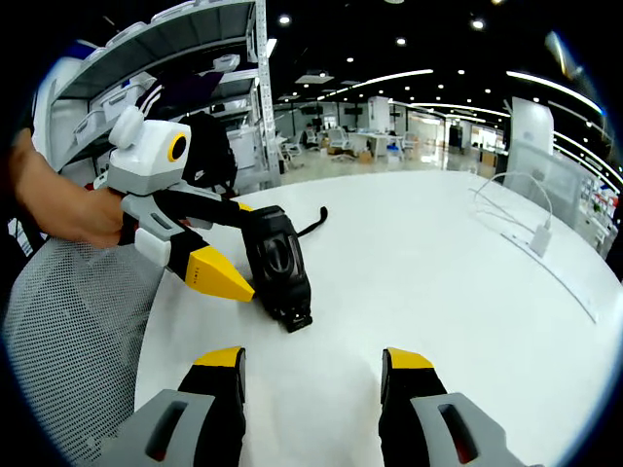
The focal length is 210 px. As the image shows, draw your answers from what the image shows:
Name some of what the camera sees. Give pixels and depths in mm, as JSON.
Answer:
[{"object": "hair clipper", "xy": [299, 322], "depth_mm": 166}]

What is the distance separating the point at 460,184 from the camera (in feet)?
1.806

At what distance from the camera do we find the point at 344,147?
413.3cm

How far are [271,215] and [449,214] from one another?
0.357m

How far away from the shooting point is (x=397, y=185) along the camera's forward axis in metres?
0.508

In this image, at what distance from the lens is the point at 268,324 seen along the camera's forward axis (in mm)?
176

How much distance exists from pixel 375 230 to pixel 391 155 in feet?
14.650

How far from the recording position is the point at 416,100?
431.9 cm

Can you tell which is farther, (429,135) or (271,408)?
(429,135)

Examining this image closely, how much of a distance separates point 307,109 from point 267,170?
5.125 m

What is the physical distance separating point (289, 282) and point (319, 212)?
230 mm

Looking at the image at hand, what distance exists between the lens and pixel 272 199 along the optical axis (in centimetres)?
44.9

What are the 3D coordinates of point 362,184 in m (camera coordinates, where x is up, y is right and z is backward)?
(0.164, 0.126, -0.515)

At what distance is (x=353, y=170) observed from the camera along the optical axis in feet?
10.616

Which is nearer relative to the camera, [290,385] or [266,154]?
[290,385]

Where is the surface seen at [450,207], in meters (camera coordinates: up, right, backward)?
(0.086, 0.300, -0.379)

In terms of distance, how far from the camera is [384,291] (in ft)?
0.662

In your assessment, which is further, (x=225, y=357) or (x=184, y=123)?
(x=184, y=123)
